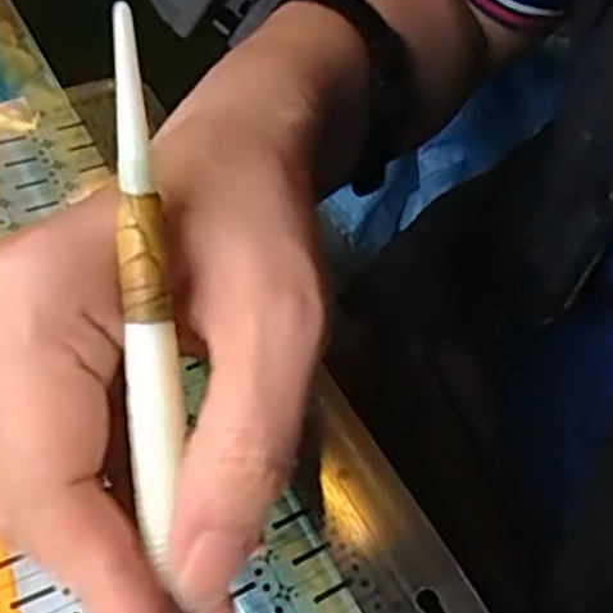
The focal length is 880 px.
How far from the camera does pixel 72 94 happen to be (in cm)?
29.6

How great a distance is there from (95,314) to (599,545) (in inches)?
9.33

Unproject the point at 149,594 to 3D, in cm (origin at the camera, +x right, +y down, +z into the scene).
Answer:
(-3.0, 5.5, 17.1)

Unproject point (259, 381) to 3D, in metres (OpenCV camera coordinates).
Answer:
(-0.009, 0.015, 0.173)

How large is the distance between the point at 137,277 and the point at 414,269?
327 mm

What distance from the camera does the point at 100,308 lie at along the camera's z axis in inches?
6.84

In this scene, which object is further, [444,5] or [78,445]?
[444,5]

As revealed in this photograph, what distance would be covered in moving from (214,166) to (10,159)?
4.32 inches

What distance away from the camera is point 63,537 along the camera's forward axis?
0.165 m

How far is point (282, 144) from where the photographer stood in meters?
0.213

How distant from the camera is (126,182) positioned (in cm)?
17.1

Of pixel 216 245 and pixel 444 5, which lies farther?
pixel 444 5

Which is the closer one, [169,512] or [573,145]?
[169,512]

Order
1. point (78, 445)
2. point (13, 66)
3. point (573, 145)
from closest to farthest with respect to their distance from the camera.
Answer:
point (78, 445) < point (573, 145) < point (13, 66)

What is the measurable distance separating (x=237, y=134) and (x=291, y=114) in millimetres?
20

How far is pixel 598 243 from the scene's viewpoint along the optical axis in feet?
0.906

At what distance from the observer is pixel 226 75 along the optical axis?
0.806ft

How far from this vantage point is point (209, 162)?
197 mm

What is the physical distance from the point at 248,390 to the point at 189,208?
0.136ft

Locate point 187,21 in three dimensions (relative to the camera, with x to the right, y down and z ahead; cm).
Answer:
(-3.8, -9.1, 28.1)

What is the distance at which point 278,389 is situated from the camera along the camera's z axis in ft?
0.568

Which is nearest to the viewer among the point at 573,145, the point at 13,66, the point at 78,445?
the point at 78,445

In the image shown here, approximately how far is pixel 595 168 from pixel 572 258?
0.037 meters
